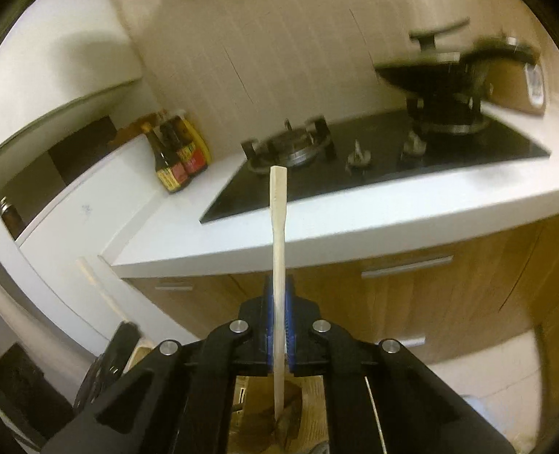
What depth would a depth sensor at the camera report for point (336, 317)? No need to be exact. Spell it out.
forty centimetres
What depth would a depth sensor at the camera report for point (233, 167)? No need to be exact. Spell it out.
sixty-seven centimetres
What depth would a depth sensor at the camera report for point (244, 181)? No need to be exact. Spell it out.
fifty-one centimetres
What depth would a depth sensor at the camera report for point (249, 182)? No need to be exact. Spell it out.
forty-eight centimetres
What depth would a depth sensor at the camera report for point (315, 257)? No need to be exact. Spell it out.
twenty-nine centimetres
